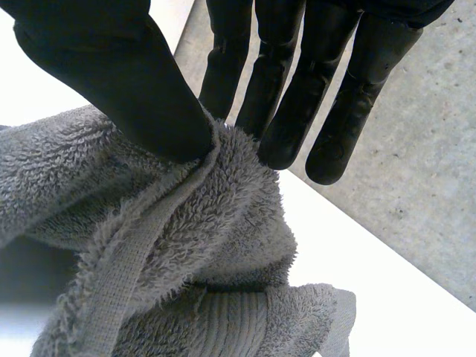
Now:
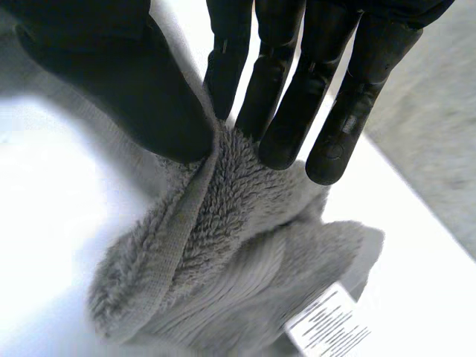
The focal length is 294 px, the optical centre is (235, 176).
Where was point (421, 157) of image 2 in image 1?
[362, 195]
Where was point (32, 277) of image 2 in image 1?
out of view
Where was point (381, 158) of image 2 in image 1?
[328, 204]
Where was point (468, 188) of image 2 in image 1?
[410, 215]
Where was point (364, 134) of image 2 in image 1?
[306, 184]
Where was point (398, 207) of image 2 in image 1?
[356, 249]
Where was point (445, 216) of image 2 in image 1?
[399, 246]
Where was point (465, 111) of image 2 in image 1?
[385, 148]
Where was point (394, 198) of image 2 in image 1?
[350, 240]
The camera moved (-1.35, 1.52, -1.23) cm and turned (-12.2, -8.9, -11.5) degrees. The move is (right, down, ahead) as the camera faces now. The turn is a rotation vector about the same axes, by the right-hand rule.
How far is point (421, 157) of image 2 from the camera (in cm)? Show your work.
In image 1: (362, 195)
Lens distortion: small
With the camera's turn undone = (362, 195) rotated by (12.2, 8.9, 11.5) degrees = (420, 163)
Disparity in y = 163 − 157 = 6 px, too small to triangulate
Depth ≈ 61.5 cm
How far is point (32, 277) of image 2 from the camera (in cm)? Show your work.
In image 1: out of view, so can't triangulate
Depth ≈ 31.9 cm
